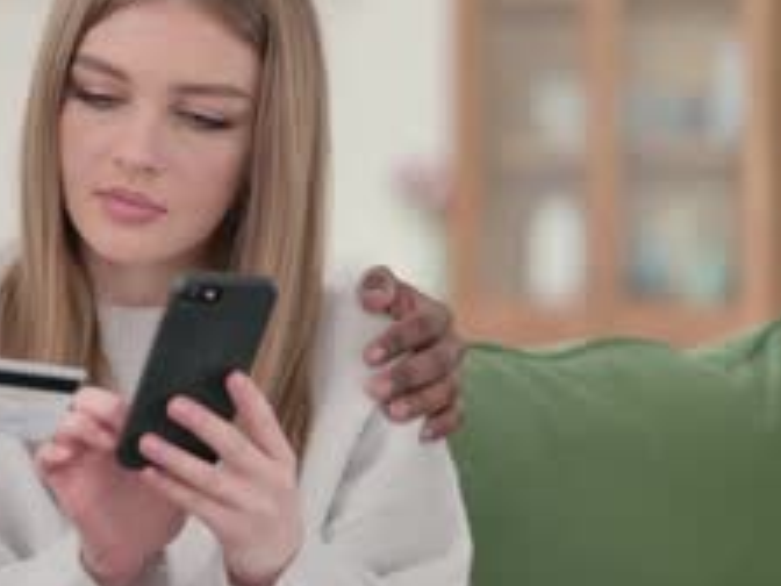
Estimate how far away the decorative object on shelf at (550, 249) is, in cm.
644.9
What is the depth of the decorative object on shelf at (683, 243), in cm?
606.6
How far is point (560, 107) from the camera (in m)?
6.46
